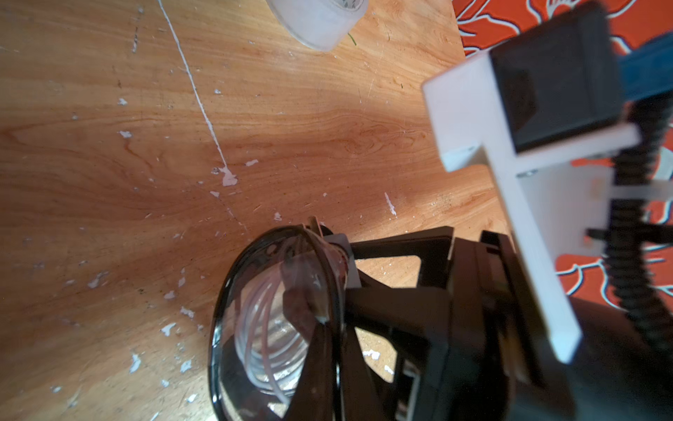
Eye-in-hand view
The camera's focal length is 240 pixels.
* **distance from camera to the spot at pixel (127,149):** 13 centimetres
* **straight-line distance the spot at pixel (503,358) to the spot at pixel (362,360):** 4 centimetres
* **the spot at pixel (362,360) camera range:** 7 centimetres
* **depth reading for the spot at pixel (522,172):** 7 centimetres
